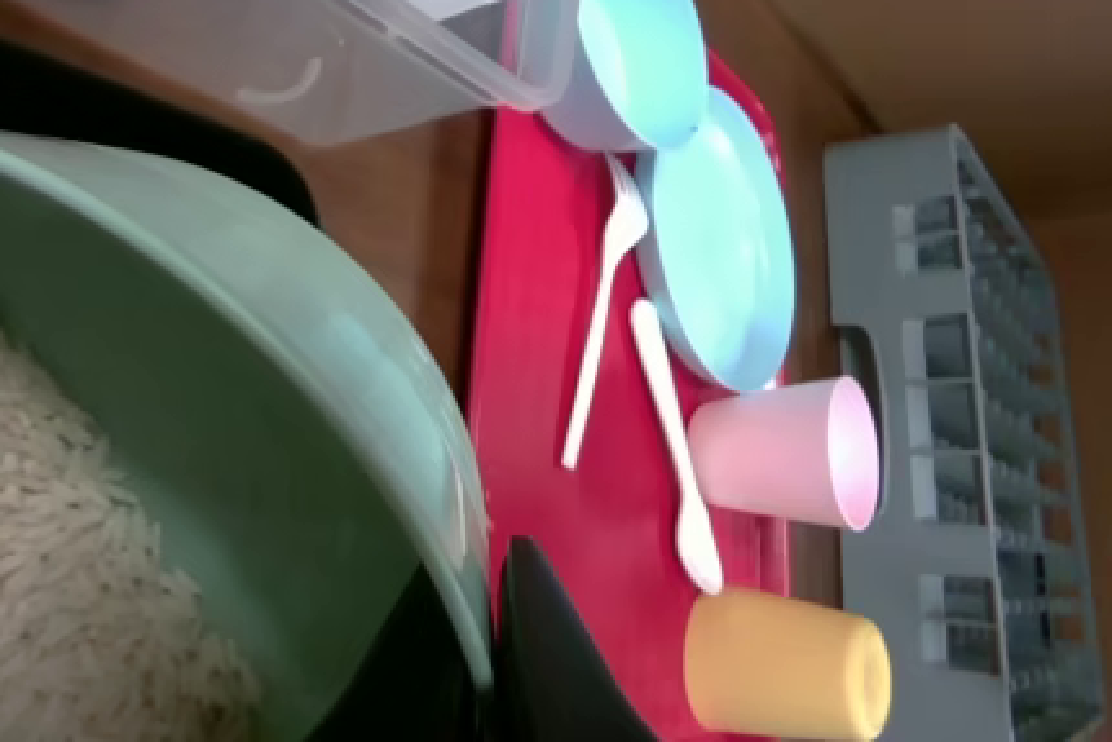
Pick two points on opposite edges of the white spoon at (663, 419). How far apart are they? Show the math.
True size: about 15.4 cm
Endpoints: (634, 304), (708, 592)
Apparent size = sqrt((708 - 634)^2 + (592 - 304)^2) = 297 px
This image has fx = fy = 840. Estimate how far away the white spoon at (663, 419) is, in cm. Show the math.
Distance = focal length * true size / apparent size = 840 * 15.4 / 297 = 43.6 cm
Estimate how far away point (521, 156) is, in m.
0.38
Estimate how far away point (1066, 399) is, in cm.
87.1
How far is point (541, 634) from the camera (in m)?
0.07
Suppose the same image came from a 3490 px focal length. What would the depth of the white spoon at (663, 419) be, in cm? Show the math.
Distance = focal length * true size / apparent size = 3490 * 15.4 / 297 = 181.0 cm
